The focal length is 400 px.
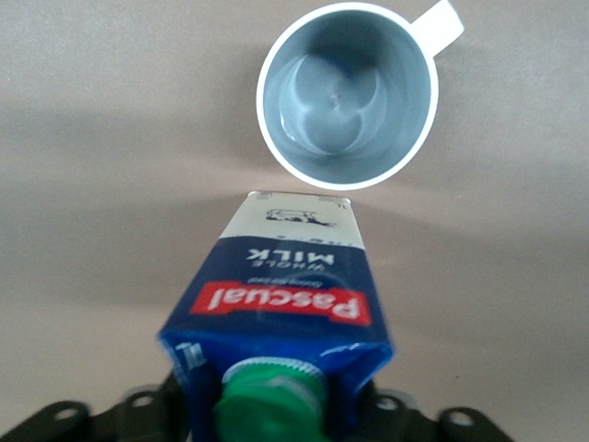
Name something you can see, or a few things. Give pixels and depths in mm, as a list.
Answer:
- milk (285,299): 130 mm

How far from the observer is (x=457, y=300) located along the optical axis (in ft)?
1.013

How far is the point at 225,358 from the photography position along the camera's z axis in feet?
0.374

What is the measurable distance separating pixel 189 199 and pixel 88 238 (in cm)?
8.8

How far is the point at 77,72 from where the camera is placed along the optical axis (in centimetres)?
27.3

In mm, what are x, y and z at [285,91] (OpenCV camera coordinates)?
(-6, -86, 265)

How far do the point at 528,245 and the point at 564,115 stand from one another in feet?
0.312

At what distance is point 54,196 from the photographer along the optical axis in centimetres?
29.8

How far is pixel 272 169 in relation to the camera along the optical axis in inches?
11.27

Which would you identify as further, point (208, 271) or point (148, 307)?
point (148, 307)

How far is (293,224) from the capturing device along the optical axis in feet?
0.673

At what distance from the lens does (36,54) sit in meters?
0.271

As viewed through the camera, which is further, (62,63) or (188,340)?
(62,63)

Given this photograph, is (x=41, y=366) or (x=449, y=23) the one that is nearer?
(x=449, y=23)

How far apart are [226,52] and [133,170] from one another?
0.351ft

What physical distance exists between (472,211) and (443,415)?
0.700ft

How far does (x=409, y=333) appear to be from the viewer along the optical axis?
0.318m

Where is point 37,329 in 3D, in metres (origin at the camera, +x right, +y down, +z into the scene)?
(-0.217, 0.092, 0.332)
